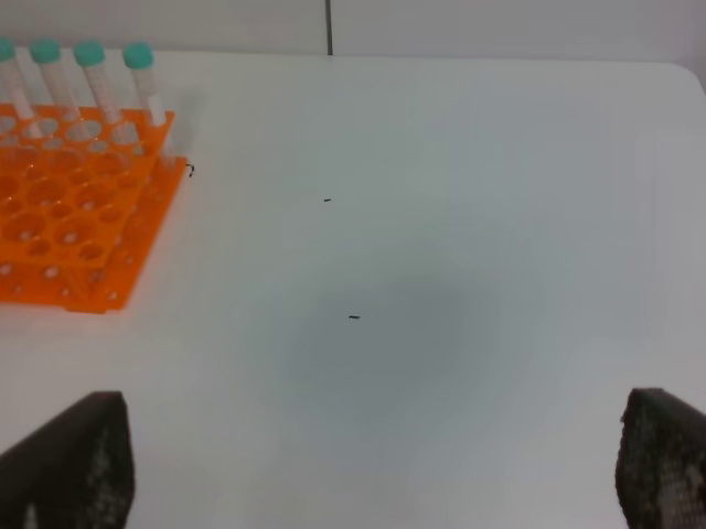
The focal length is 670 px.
> How far am I from the teal-green cap at (138, 57), measured at the fingertips?
43.0 centimeters
